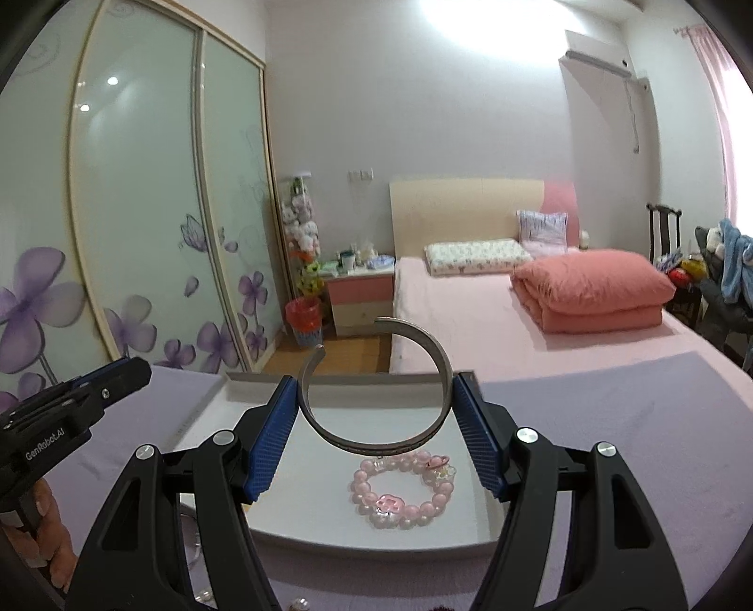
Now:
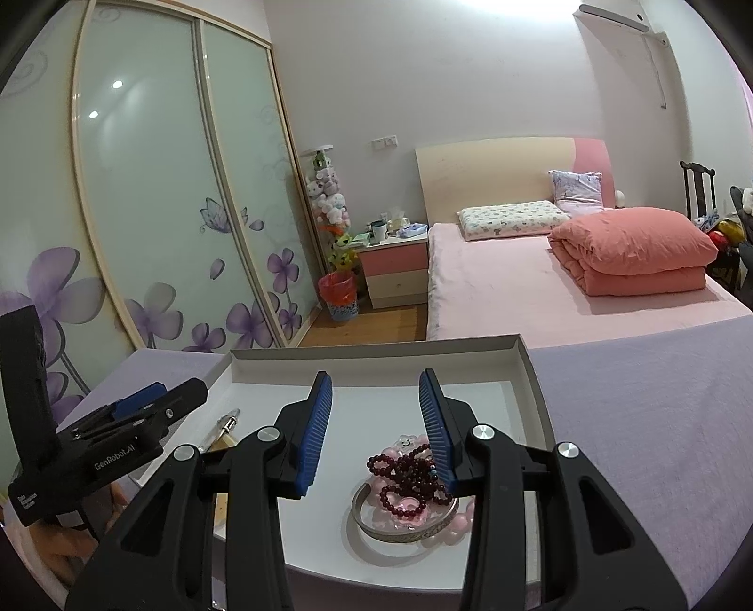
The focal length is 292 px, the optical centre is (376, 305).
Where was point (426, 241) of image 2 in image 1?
[393, 274]
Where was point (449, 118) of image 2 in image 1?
[425, 155]
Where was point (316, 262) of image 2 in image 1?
[285, 287]
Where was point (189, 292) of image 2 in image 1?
[164, 307]
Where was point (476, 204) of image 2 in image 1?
[444, 240]
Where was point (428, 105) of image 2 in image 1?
[407, 141]
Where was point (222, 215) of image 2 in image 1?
[200, 233]
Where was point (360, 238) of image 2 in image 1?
[328, 267]
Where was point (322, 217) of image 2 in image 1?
[293, 243]
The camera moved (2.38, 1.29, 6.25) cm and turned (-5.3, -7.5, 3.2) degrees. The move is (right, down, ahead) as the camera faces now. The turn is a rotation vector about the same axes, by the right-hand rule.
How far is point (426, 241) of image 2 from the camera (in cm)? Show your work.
Same point in image 1: (393, 274)
Lens distortion: small
With the camera's turn undone = (393, 274) rotated by (5.3, 7.5, -3.2) degrees = (430, 244)
Disparity in x = 430 − 426 = 4 px, too small to triangulate
Estimated depth ≈ 175.1 cm
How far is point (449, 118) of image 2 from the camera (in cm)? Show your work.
Same point in image 1: (425, 155)
Lens distortion: too large to triangulate
Estimated depth ≈ 165.7 cm
